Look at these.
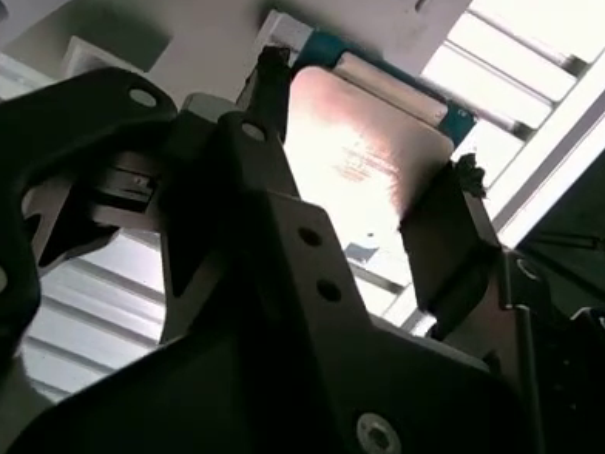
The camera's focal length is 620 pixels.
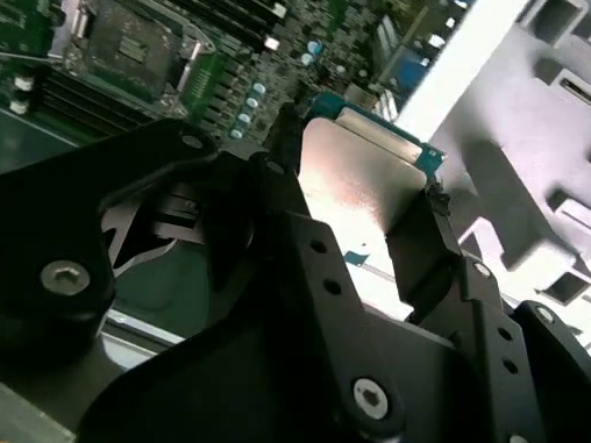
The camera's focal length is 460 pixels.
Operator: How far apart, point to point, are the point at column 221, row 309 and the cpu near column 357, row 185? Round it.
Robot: About 7 cm apart.
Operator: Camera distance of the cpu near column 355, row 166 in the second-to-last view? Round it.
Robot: Around 15 cm.
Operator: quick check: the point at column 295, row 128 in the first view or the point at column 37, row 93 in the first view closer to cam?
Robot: The point at column 37, row 93 in the first view is nearer.
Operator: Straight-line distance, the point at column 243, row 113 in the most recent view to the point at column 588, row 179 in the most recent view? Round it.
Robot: I'd say 28 cm.
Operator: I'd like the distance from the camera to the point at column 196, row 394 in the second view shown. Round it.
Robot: 6 cm or so.
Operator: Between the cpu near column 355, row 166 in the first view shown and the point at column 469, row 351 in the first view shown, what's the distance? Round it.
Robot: approx 6 cm
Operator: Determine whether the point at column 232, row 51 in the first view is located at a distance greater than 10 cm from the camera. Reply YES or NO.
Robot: YES
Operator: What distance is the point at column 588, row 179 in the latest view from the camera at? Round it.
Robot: Somewhere near 36 cm.
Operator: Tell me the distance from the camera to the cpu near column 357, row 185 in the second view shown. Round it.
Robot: Its depth is about 15 cm.
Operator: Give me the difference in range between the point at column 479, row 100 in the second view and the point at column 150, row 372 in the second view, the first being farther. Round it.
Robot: Around 28 cm deeper.
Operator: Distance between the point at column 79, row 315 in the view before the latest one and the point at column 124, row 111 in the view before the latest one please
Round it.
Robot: Around 33 cm, point to point.
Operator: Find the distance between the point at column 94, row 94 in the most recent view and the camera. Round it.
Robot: That's 35 cm.
